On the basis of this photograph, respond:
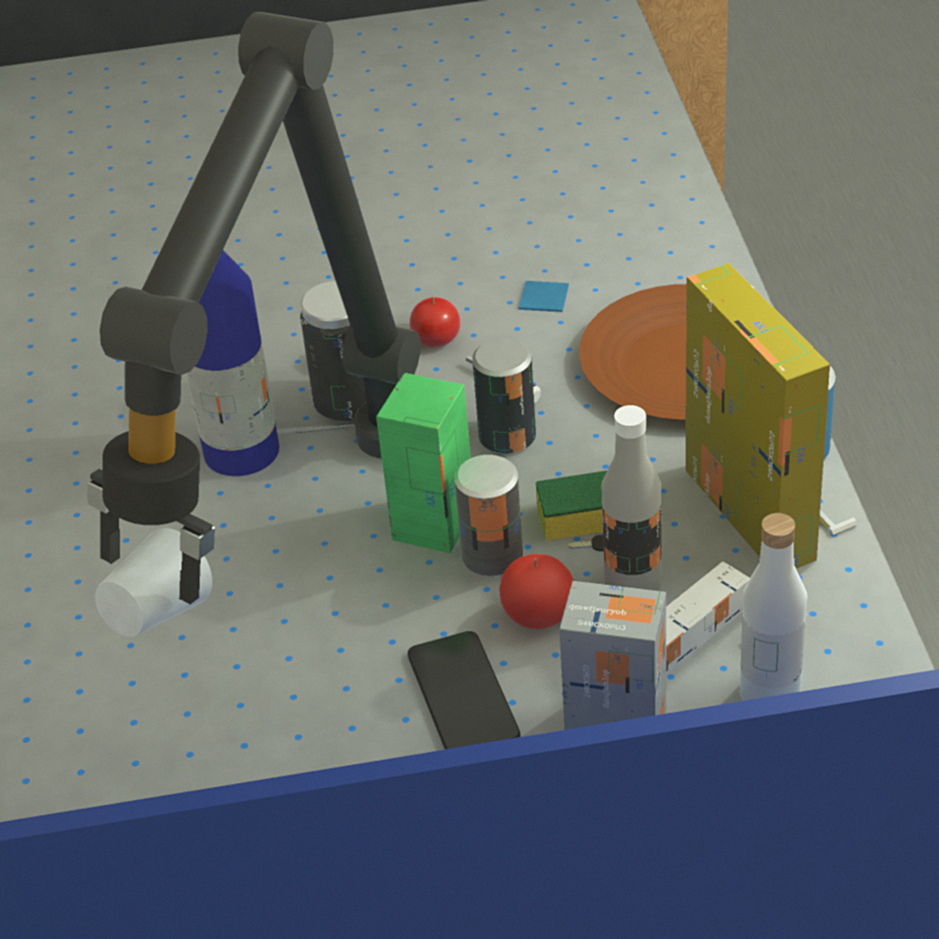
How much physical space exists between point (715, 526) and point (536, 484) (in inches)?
7.80

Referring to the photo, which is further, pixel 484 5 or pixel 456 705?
pixel 484 5

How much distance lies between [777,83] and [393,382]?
2172 mm

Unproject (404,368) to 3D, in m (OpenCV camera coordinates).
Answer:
(-0.072, -0.111, 2.241)

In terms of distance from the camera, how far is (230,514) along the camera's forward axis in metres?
2.266

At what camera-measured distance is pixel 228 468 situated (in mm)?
2304

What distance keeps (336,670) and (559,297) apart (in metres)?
0.652

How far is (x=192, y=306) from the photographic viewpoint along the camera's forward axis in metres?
1.696

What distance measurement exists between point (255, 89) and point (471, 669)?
2.036 feet

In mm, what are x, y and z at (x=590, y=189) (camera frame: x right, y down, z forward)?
(159, -370, 2690)

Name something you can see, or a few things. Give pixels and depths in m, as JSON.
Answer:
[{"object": "box", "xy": [423, 459], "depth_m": 2.114}]

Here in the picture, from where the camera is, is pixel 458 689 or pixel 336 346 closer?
pixel 458 689

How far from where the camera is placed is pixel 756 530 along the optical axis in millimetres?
2144

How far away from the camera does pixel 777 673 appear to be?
1.956 meters

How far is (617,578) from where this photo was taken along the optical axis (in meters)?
2.108

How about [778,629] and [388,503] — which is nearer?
[778,629]

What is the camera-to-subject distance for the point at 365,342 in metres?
2.208

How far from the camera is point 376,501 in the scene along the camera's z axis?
226.5 centimetres
